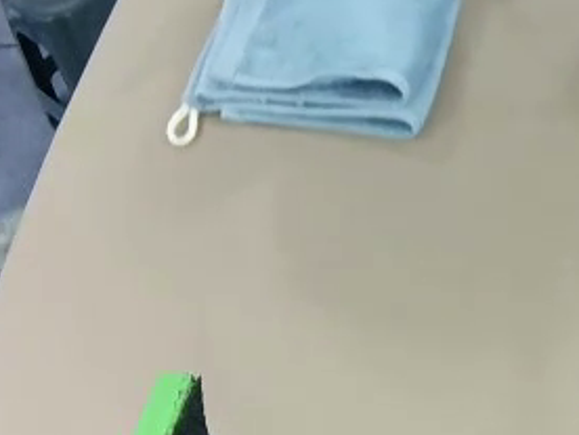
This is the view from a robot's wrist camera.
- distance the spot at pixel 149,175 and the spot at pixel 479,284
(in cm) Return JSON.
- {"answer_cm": 24.4}
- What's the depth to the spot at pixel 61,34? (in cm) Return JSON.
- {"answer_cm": 142.7}
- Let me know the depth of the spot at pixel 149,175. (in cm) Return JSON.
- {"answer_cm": 54.2}
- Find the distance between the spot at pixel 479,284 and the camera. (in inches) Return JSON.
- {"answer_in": 17.8}
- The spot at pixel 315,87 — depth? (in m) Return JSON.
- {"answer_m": 0.539}
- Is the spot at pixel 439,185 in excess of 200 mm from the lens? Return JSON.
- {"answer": true}
